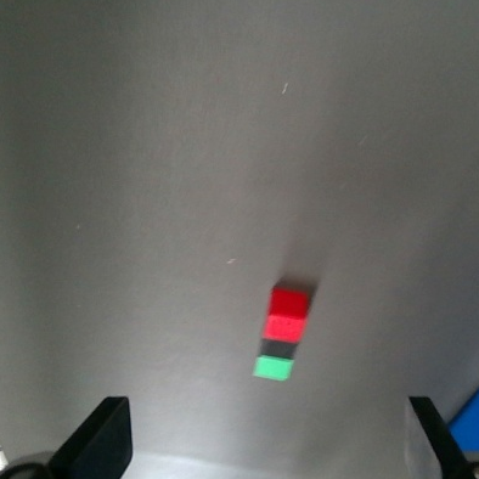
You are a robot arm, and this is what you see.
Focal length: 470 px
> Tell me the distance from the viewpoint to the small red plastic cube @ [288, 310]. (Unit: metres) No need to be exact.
around 0.45 m
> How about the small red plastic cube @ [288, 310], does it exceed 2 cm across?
yes
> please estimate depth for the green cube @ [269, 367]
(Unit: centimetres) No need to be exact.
around 51 cm
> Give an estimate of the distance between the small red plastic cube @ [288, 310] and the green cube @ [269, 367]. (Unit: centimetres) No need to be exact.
around 10 cm
